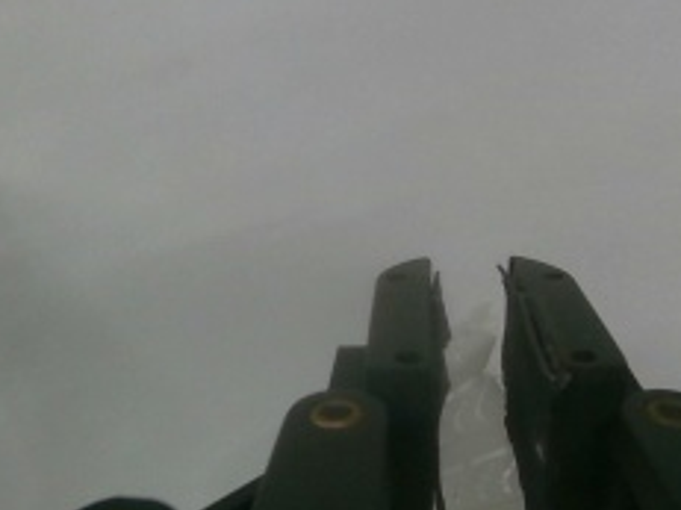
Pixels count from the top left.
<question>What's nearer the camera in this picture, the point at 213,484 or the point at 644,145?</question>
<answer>point at 213,484</answer>
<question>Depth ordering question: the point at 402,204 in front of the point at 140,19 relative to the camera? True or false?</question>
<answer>True.</answer>
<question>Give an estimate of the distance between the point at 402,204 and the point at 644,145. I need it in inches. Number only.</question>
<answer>2.9</answer>
